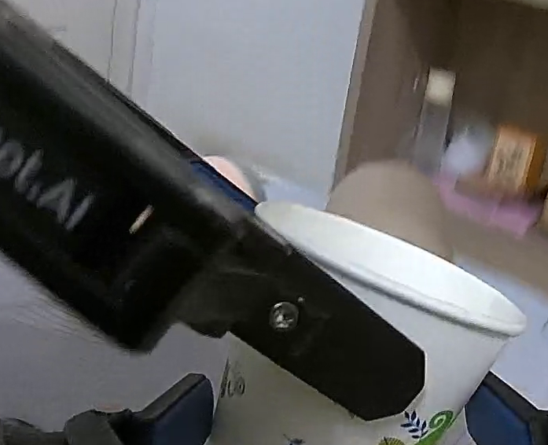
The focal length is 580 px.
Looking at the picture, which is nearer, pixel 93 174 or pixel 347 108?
pixel 93 174

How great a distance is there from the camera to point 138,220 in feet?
0.207

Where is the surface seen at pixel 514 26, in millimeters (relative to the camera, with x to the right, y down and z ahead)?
(389, -329, 871)

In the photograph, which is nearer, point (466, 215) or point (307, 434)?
point (307, 434)

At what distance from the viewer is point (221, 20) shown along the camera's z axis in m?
1.380

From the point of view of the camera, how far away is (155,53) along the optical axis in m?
1.549

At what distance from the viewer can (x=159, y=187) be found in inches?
2.47

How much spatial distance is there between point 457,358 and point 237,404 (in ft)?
0.150

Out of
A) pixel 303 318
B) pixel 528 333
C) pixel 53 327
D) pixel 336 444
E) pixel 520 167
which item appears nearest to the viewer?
pixel 303 318

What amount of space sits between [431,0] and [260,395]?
845 millimetres

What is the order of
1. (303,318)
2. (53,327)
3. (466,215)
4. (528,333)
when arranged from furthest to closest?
(466,215) > (528,333) > (53,327) > (303,318)

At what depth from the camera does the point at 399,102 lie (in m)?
0.851

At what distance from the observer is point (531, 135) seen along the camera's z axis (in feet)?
2.696

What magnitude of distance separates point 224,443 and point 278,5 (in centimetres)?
127.2

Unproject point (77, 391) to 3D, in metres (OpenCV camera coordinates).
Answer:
(-0.087, 0.072, 0.238)

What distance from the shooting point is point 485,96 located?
0.932 meters

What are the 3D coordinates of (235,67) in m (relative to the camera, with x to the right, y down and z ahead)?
(-0.097, -0.375, 1.386)

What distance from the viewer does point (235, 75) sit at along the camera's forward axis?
1.393 metres

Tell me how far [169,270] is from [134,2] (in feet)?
5.092

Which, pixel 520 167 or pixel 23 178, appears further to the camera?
pixel 520 167

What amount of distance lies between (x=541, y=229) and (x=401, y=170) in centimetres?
50.2

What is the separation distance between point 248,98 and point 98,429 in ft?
4.390

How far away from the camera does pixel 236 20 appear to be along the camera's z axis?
53.29 inches
